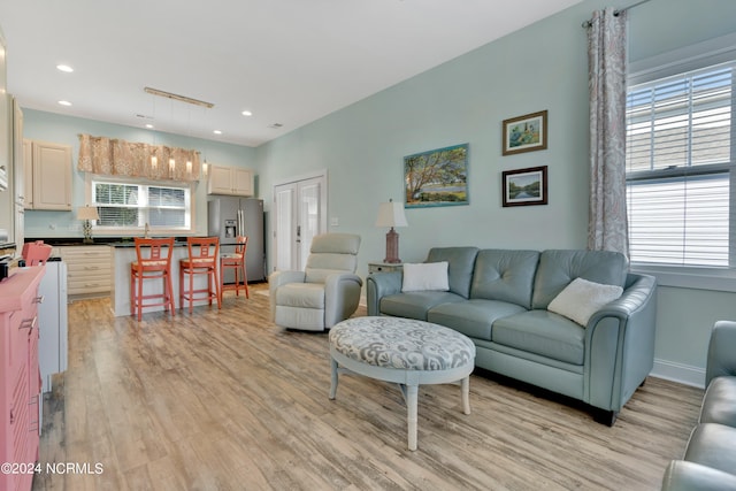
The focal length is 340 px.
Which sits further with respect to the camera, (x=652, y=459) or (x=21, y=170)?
(x=21, y=170)

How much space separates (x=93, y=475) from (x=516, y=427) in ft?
6.72

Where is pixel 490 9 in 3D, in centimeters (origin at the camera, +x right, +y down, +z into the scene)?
(104, -199, 290)

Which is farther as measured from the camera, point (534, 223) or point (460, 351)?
point (534, 223)

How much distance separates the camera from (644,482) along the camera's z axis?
4.77ft

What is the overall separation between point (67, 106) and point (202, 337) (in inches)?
174

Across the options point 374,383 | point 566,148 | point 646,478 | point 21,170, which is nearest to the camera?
point 646,478

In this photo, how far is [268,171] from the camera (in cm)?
707

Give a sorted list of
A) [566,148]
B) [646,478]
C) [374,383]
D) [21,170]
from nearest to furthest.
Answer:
[646,478]
[374,383]
[566,148]
[21,170]

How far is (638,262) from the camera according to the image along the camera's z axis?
2.64 meters

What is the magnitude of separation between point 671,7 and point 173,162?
5.46 m

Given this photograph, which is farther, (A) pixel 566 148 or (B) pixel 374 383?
(A) pixel 566 148

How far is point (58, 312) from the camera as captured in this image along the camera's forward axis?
2.24 meters

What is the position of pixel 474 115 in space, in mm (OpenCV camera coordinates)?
(1099, -1342, 3549)

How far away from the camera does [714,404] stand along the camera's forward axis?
1222 mm

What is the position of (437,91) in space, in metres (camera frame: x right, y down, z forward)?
(0.79, -1.75, 3.90)

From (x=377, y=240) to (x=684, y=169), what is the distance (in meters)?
3.12

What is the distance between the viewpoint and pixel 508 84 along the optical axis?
10.7 feet

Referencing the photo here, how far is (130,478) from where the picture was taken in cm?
147

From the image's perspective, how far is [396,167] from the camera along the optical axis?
4.40 meters

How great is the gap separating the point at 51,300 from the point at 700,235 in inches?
171

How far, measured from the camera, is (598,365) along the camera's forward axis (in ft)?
6.23

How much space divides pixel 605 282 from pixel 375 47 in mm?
2998
